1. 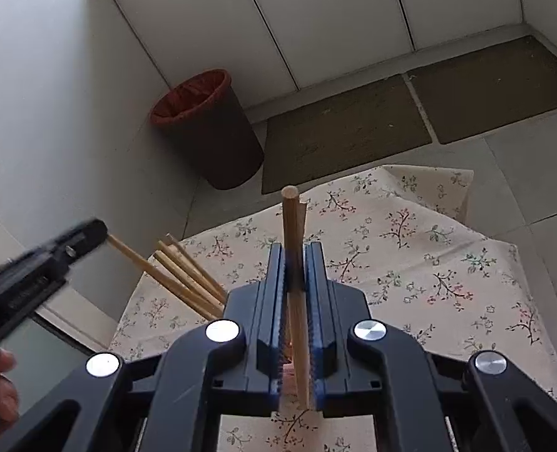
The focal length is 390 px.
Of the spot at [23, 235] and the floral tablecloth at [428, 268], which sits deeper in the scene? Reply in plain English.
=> In this photo, of the spot at [23, 235] and the floral tablecloth at [428, 268], the more distant one is the spot at [23, 235].
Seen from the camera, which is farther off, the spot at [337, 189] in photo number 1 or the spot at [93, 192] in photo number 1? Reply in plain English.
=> Checking the spot at [337, 189] in photo number 1 against the spot at [93, 192] in photo number 1, the farther from the camera turns out to be the spot at [93, 192] in photo number 1.
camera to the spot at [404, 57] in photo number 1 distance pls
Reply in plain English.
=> From the lens, the spot at [404, 57] in photo number 1 is about 1.104 meters away.
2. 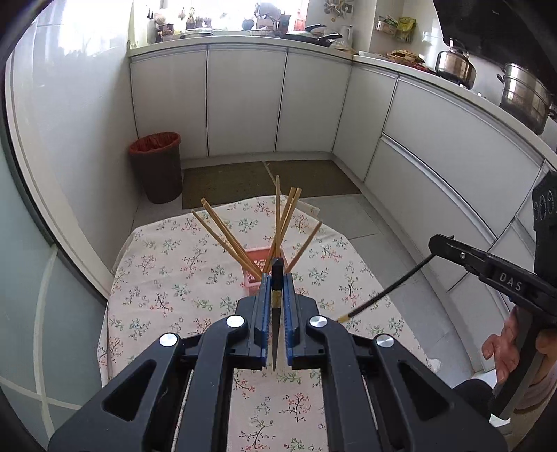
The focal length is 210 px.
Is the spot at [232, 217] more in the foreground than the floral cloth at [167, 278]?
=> no
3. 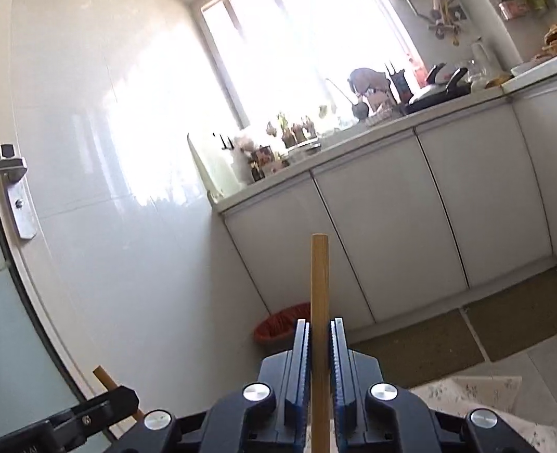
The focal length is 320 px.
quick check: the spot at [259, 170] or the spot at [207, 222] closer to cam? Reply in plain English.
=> Comparing how far the spot at [259, 170] and the spot at [207, 222] are from the camera, the nearer is the spot at [207, 222].
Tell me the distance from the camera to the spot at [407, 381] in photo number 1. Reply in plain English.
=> From where the picture was taken, the spot at [407, 381] in photo number 1 is about 0.067 meters away.
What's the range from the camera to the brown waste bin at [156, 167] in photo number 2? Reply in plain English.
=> The camera sees the brown waste bin at [156, 167] in photo number 2 at a depth of 0.811 meters.
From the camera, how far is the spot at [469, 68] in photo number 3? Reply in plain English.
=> From the look of it, the spot at [469, 68] in photo number 3 is 1.210 meters from the camera.
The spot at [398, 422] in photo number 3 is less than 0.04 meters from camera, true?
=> no
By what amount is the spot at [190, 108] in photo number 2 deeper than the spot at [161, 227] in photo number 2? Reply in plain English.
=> The extra depth of the spot at [190, 108] in photo number 2 over the spot at [161, 227] in photo number 2 is 0.411 meters.
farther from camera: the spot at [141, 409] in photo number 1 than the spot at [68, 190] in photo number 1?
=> no
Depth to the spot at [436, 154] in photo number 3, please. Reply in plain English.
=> Measured from the camera, the spot at [436, 154] in photo number 3 is 1.005 meters away.
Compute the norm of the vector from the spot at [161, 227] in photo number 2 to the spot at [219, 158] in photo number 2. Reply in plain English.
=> The real-world distance between the spot at [161, 227] in photo number 2 and the spot at [219, 158] in photo number 2 is approximately 0.811 meters.
